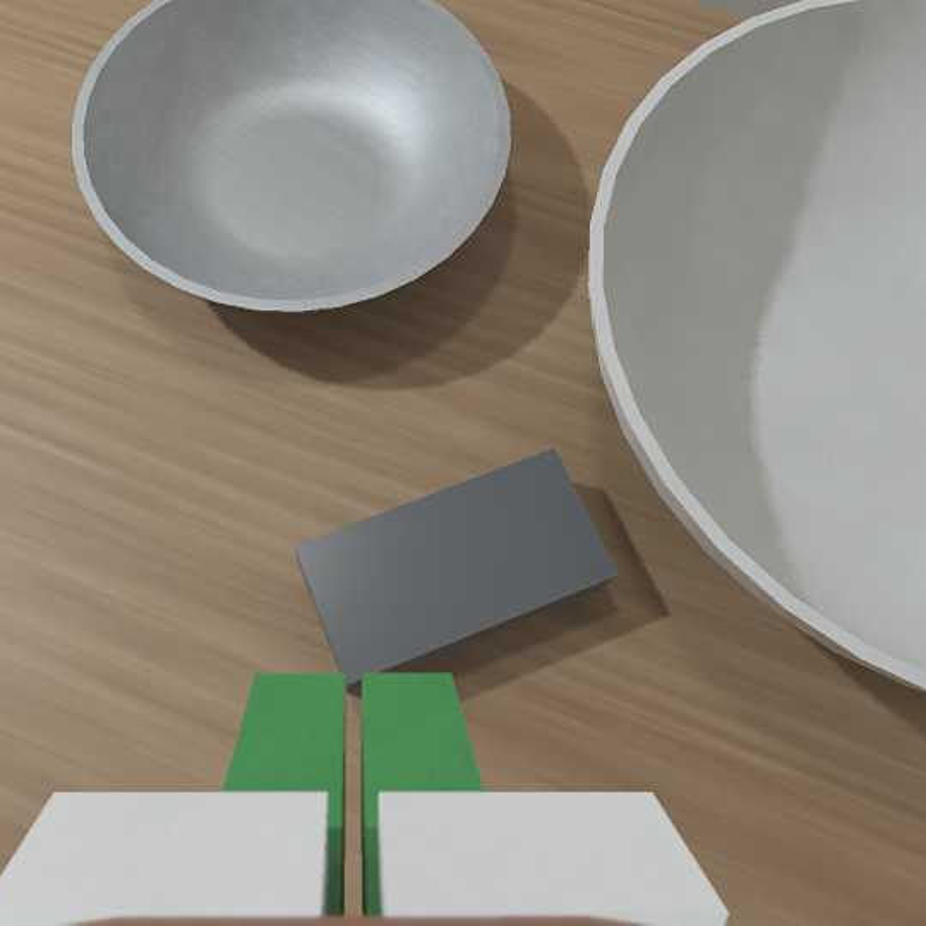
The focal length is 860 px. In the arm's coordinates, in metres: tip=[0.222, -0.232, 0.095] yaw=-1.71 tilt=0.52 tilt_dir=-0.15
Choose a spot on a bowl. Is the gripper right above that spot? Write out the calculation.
Bowl: at (808, 319)
Going straight down, the gripper lands at: (350, 768)
Gap right in the picture ≈ 0.127 m
Gap up in the picture ≈ 0.118 m
Picture right, in the arm's axes = (cos(yaw), sin(yaw)) = (cos(-1.71), sin(-1.71)) = (-0.139, -0.990)
Picture up, in the arm's axes = (-sin(yaw), cos(yaw)) = (0.990, -0.139)
Move = gap right × picture right + gap up × picture up = 0.127 × (-0.139, -0.990) + 0.118 × (0.990, -0.139) = (0.099, -0.142) m
New position = tip + move = (0.222, -0.232) + (0.099, -0.142) = (0.321, -0.374) m
Length of the move = √(0.099² + (-0.142)²) = 0.173 m
Lined up (within 0.02 m)? 0.173 ≥ 0.02, so no
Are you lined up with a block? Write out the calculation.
Block: at (453, 568)
Going straight down, the gripper lands at: (350, 768)
Gap right in the picture ≈ 0.024 m
Gap up in the picture ≈ 0.044 m
Picture right, in the arm's axes = (cos(yaw), sin(yaw)) = (cos(-1.71), sin(-1.71)) = (-0.139, -0.990)
Picture up, in the arm's axes = (-sin(yaw), cos(yaw)) = (0.990, -0.139)
Move = gap right × picture right + gap up × picture up = 0.024 × (-0.139, -0.990) + 0.044 × (0.990, -0.139) = (0.040, -0.030) m
New position = tip + move = (0.222, -0.232) + (0.040, -0.030) = (0.262, -0.262) m
Length of the move = √(0.040² + (-0.030)²) = 0.050 m
Lined up (within 0.02 m)? 0.050 ≥ 0.02, so no
